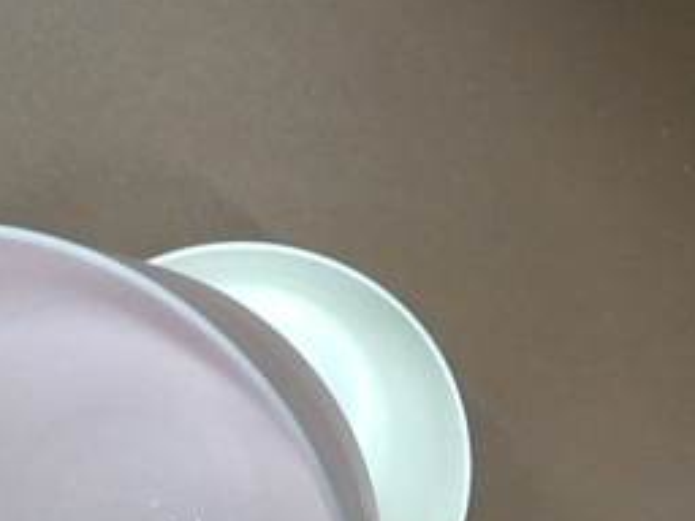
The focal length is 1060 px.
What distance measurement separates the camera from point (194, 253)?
0.990 ft

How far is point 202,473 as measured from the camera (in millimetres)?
208

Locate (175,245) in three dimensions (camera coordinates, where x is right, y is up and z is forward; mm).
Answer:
(-49, 5, 308)

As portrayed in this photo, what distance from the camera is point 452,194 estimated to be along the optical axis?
32.1cm

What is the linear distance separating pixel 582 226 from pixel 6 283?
0.631ft

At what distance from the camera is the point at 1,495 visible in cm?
21.1

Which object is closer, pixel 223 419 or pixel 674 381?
pixel 223 419

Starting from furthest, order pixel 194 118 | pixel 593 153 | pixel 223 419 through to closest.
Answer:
pixel 593 153, pixel 194 118, pixel 223 419

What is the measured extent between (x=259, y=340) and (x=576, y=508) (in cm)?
19.0

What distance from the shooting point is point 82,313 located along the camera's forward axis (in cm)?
19.9

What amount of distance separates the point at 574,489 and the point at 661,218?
0.091 m

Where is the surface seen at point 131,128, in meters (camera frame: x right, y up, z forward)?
(-0.061, 0.038, 0.304)

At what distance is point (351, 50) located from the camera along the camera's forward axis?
1.030 ft

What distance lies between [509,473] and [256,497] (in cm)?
14.1

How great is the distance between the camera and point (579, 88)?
0.327 metres

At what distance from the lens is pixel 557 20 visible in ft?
1.064

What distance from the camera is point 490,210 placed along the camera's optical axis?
1.061 feet

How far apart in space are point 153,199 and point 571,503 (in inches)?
6.29

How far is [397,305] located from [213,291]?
0.410 ft

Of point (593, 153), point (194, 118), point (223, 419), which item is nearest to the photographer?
point (223, 419)

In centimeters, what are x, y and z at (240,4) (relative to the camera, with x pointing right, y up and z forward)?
(-3.1, 7.5, 30.8)
